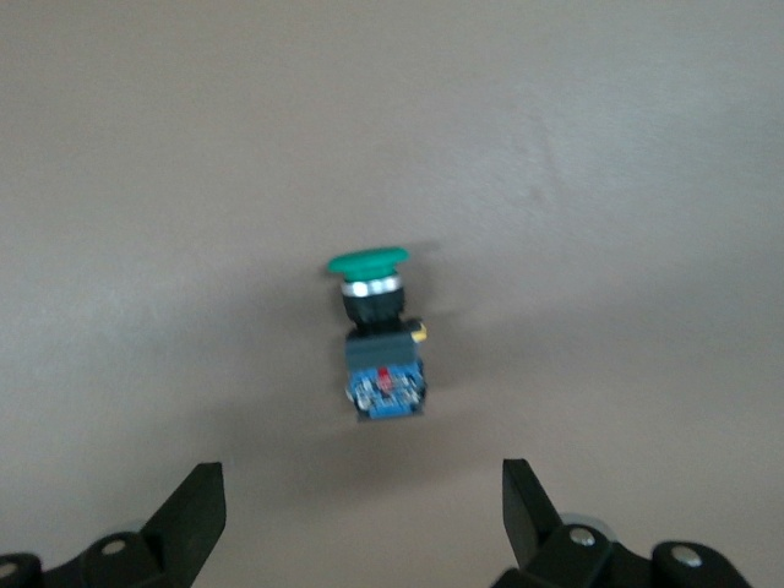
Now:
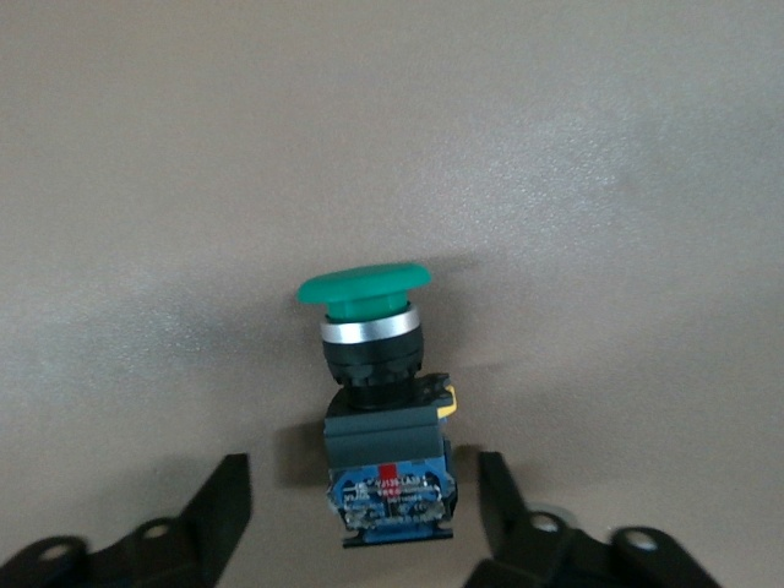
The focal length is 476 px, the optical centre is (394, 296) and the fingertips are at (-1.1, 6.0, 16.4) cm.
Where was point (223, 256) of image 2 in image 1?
[274, 244]
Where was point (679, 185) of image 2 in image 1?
[569, 196]
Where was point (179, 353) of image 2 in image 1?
[246, 307]
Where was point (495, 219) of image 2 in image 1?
[451, 218]
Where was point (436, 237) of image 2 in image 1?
[413, 229]
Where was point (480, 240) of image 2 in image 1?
[442, 232]
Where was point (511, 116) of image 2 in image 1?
[459, 151]
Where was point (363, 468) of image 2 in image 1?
[368, 371]
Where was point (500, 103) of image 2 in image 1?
[452, 142]
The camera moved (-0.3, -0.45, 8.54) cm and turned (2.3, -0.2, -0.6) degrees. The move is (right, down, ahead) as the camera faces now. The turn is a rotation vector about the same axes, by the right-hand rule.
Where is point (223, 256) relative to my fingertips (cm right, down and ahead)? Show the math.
Same point in image 1: (274, 244)
Lens distortion: small
Corrected for the turn = (274, 244) rotated by (-2.3, 0.2, 0.6) degrees = (277, 262)
Shift in x = 277 - 223 = 54 px
Pixels from centre = 277 - 394 = -117 px
Depth = (focal length × move right - pixels from centre × move ahead) / shift = (476 × (-0.3) - (-117) × 8.54) / 54 = (-142.8 - (-999.18)) / 54 = 856.38 / 54 = 15.9 cm
Right of the camera = (x - centre x) × depth / focal length = (223 - 394) × 15.9 / 476 = -5.7 cm
Down from the camera = (y - centre y) × depth / focal length = (256 - 296) × 15.9 / 476 = -1.3 cm
From the fingertips = (right, down, depth) - fingertips = (-5.7, -1.3, 15.9) - (-1.1, 6.0, 16.4) = (-4.6, -7.3, -0.5) cm
Would the fingertips close on that exact spot? no
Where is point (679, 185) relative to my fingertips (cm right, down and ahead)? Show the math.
Same point in image 1: (569, 196)
Lens distortion: small
Corrected for the turn = (569, 196) rotated by (-2.3, 0.2, 0.6) degrees = (571, 218)
Shift in x = 571 - 679 = -108 px
Pixels from centre = 571 - 394 = 177 px
Depth = (focal length × move right - pixels from centre × move ahead) / shift = (476 × (-0.3) - 177 × 8.54) / (-108) = (-142.8 - 1511.58) / (-108) = -1654.38 / (-108) = 15.3 cm
Right of the camera = (x - centre x) × depth / focal length = (679 - 394) × 15.3 / 476 = 9.2 cm
Down from the camera = (y - centre y) × depth / focal length = (185 - 296) × 15.3 / 476 = -3.6 cm
From the fingertips = (right, down, depth) - fingertips = (9.2, -3.6, 15.3) - (-1.1, 6.0, 16.4) = (10.3, -9.6, -1.1) cm
Would the fingertips close on that exact spot? no
